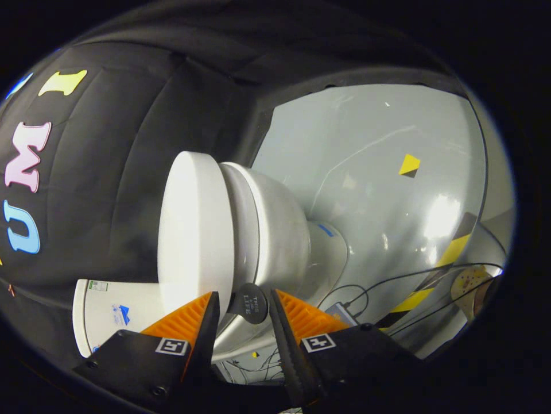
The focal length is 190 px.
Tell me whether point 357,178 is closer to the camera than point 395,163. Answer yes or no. No.
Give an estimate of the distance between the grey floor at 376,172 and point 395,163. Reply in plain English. About 0.061 meters.
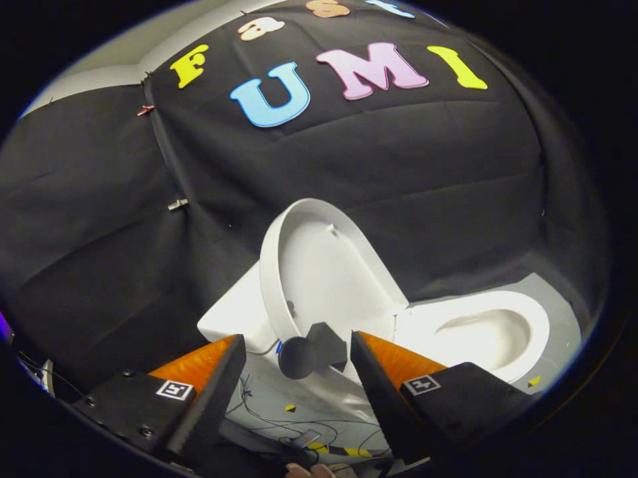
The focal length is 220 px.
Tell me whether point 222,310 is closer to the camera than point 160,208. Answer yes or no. Yes.
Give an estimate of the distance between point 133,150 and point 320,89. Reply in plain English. About 1.038 meters.
